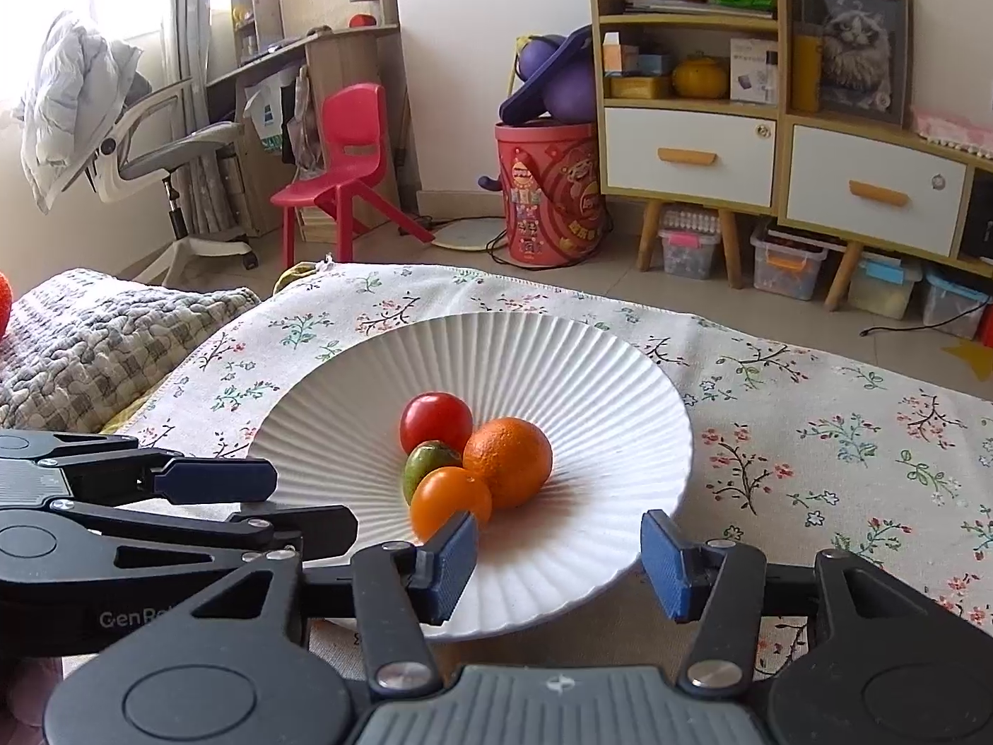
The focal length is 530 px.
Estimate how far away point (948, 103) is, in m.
0.80
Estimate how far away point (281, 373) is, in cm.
34.9
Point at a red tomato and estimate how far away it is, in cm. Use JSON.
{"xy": [430, 418], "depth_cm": 25.1}
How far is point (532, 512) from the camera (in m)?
0.23
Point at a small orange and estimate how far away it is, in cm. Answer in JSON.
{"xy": [505, 453], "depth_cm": 22.0}
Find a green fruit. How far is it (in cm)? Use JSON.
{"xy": [430, 456], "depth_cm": 22.8}
